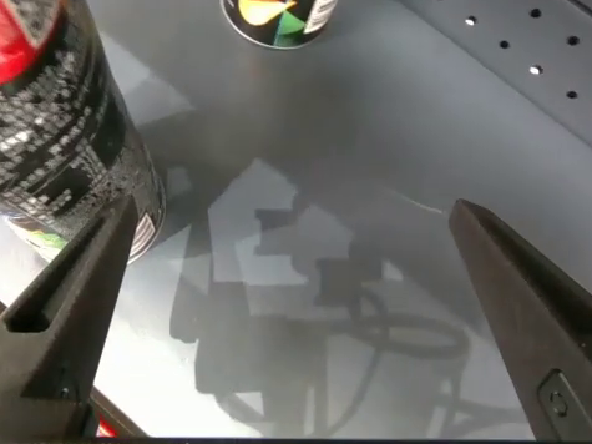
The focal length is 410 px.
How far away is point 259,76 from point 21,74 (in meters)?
0.212

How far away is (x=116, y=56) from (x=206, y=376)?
0.199 m

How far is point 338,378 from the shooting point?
8.36 inches

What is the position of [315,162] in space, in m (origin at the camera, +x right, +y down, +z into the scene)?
(0.012, -0.036, 0.253)

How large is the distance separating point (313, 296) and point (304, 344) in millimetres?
26

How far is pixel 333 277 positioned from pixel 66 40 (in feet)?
0.595

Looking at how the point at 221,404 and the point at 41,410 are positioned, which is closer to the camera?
the point at 41,410

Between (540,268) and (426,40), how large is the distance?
25.8 centimetres

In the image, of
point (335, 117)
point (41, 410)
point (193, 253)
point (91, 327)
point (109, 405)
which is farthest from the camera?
point (335, 117)

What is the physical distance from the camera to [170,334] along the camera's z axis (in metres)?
0.202

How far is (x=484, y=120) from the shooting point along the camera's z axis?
291mm

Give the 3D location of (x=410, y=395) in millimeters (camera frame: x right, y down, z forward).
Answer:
(60, 91, 217)

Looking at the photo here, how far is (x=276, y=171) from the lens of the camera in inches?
9.65

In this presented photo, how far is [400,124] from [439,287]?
109 millimetres

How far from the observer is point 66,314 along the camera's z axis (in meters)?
0.074

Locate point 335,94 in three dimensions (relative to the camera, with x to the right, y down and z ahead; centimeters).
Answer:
(2.6, -8.5, 27.3)

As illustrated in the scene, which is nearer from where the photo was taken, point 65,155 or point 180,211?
point 65,155

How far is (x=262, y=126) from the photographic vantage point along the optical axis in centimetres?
25.3

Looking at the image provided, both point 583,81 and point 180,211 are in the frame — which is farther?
point 583,81

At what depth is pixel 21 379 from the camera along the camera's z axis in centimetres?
6.1

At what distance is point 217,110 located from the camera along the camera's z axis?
25.1 centimetres

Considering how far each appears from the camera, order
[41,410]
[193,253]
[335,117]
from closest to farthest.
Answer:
1. [41,410]
2. [193,253]
3. [335,117]

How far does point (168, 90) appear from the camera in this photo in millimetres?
248
